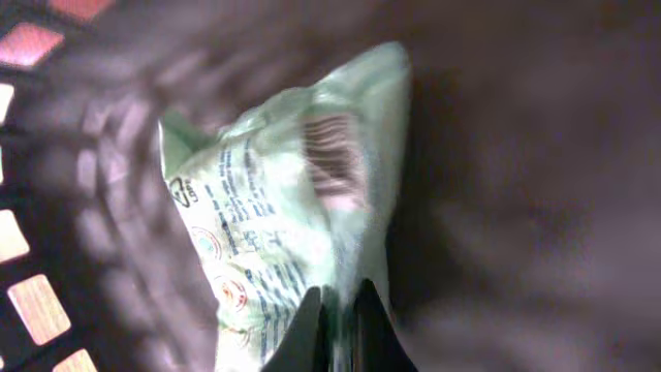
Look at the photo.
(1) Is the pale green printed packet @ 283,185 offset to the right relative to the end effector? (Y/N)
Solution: N
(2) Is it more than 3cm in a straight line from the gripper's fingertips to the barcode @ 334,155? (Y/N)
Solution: Y
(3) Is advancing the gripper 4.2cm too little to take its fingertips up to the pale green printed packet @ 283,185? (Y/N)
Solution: N
